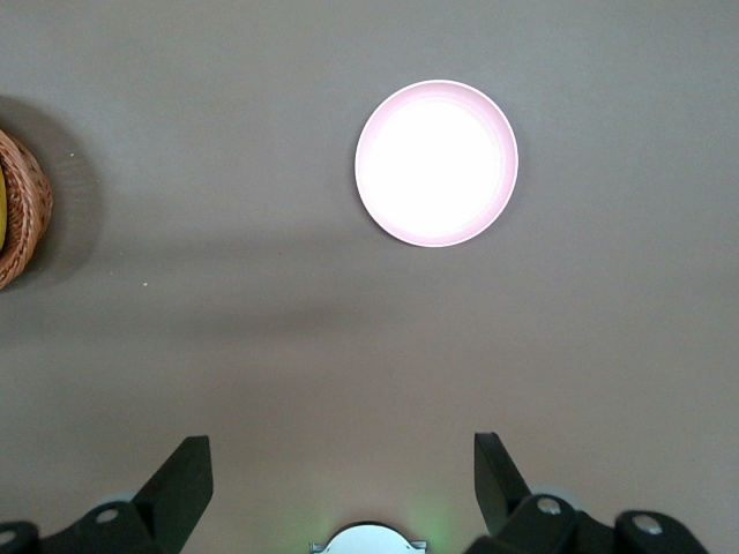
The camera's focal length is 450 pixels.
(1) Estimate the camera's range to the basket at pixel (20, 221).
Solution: 55.9 cm
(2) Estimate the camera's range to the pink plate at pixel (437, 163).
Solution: 54.9 cm
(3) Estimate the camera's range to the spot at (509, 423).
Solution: 64.2 cm
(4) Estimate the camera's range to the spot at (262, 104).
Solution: 54.4 cm
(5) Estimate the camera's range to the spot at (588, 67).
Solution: 52.7 cm
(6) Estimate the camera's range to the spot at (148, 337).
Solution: 62.0 cm
